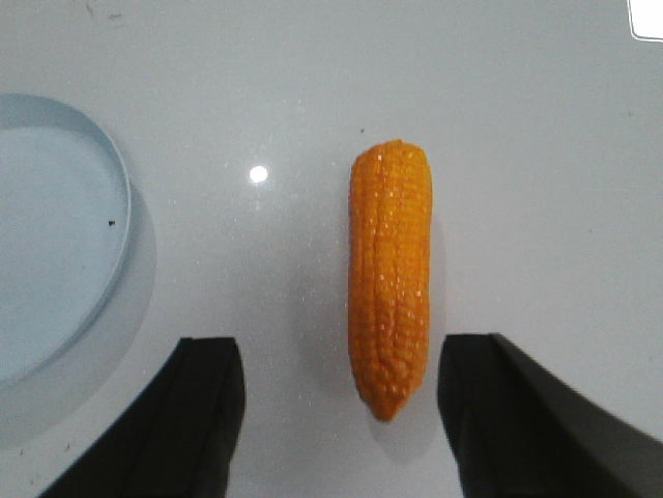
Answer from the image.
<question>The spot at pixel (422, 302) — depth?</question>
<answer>234 mm.</answer>
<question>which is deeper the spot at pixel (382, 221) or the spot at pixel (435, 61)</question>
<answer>The spot at pixel (435, 61).</answer>
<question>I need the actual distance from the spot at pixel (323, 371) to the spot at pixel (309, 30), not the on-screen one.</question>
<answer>231 mm.</answer>
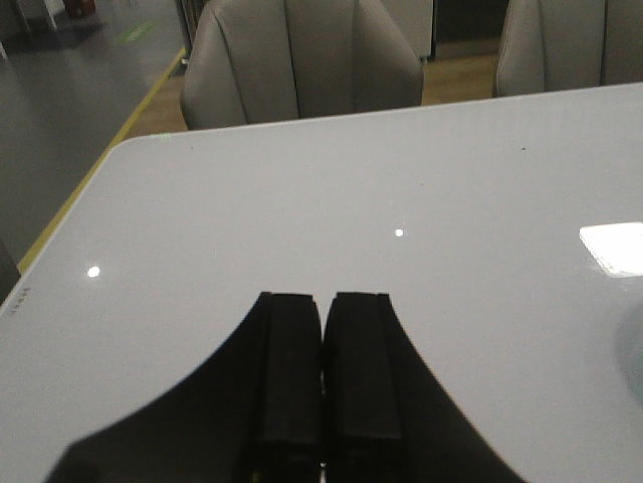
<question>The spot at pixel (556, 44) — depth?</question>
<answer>952 mm.</answer>
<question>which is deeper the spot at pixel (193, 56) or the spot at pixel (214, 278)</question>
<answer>The spot at pixel (193, 56).</answer>
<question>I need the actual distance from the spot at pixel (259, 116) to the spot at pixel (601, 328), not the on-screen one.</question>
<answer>819 mm.</answer>
